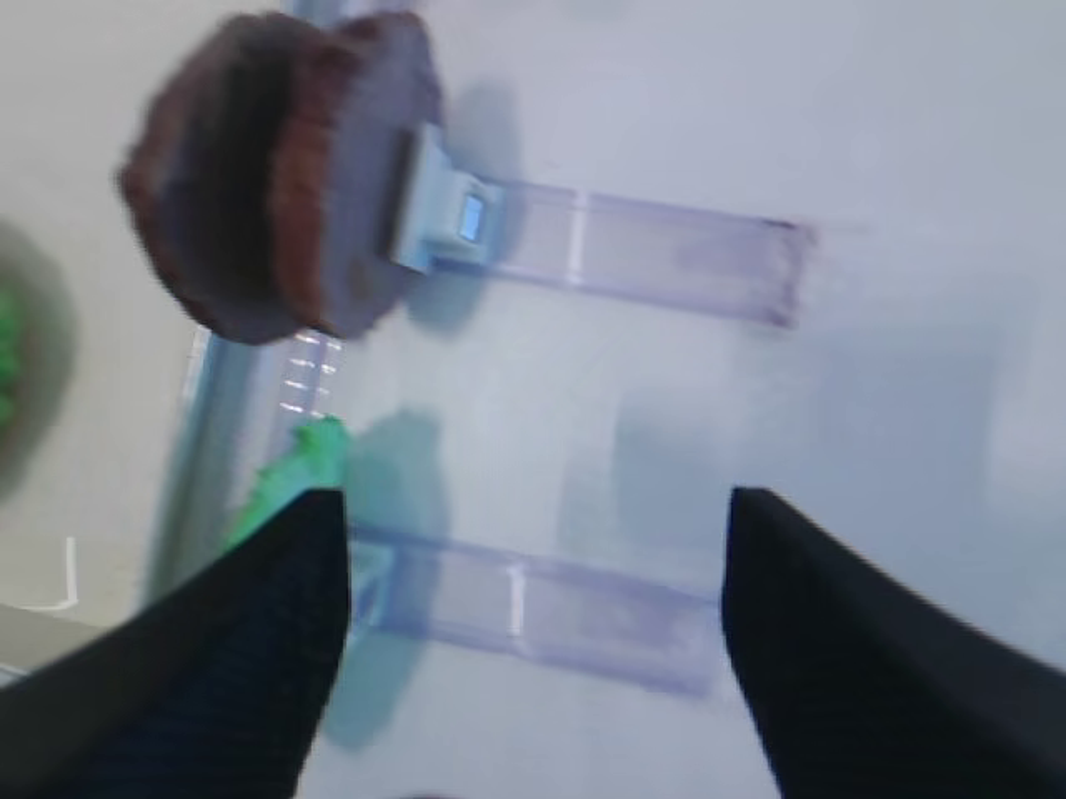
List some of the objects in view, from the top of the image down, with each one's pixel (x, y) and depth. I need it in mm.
- brown round object: [363, 89]; 189 mm
- brown round object: [195, 182]; 195 mm
- clear plastic strip: [682, 258]; 266 mm
- green plastic object: [10, 315]; 292 mm
- green plastic object: [317, 460]; 218 mm
- clear plastic strip: [538, 610]; 273 mm

